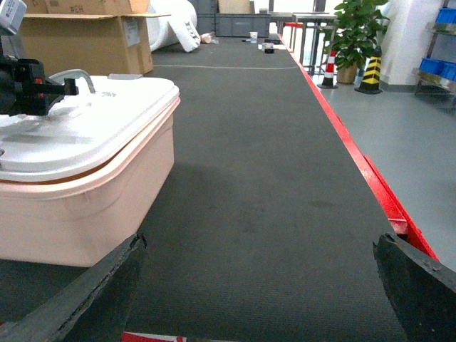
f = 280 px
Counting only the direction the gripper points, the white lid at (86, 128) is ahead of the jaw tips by 9.2 inches.
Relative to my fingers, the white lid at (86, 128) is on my left.
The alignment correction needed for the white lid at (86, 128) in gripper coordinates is 7.1 inches left and 1.9 inches down.
